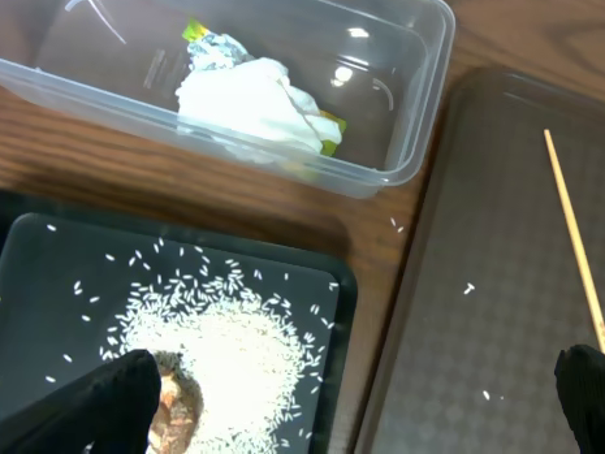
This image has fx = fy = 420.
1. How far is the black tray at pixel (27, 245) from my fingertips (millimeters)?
The black tray at pixel (27, 245) is located 327 mm from the end effector's fingertips.
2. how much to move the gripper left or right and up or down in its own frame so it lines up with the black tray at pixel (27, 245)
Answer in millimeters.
The in-plane displacement from the gripper axis to the black tray at pixel (27, 245) amounts to 246 mm left and 81 mm down.
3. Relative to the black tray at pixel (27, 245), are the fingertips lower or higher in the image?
In the image, the fingertips appear lower than the black tray at pixel (27, 245).
